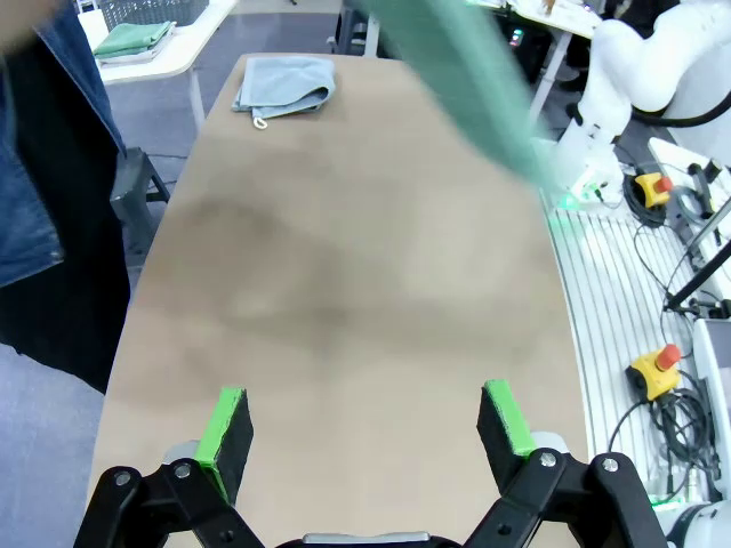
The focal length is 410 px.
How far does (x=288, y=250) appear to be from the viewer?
1.817ft

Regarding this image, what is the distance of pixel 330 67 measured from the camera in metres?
0.761

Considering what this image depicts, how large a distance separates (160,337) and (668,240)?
3.625ft

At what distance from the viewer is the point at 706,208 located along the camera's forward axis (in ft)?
2.693

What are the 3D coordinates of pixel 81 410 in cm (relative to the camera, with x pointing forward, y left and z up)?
(120.4, 102.2, -46.6)

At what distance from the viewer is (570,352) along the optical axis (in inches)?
20.00

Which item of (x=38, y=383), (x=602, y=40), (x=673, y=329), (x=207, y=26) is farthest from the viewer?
(x=38, y=383)

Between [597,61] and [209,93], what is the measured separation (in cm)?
217.7

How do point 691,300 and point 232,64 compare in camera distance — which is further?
point 232,64

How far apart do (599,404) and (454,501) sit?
0.377 meters

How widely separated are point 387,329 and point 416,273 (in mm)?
93

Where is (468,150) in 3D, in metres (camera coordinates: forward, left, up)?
(0.701, -0.187, 0.235)

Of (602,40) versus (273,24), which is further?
(273,24)

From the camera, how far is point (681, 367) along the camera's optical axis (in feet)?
2.181

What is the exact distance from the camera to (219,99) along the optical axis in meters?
0.735

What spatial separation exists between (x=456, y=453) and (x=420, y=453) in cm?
4.1

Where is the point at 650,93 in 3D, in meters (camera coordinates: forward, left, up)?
(0.554, -0.506, 0.333)

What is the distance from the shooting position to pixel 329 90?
2.270 feet

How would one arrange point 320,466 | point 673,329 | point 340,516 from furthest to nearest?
point 673,329, point 320,466, point 340,516

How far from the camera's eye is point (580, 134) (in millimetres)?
756

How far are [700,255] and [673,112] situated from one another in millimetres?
2583

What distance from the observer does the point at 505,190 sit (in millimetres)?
656

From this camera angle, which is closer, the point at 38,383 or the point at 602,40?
the point at 602,40
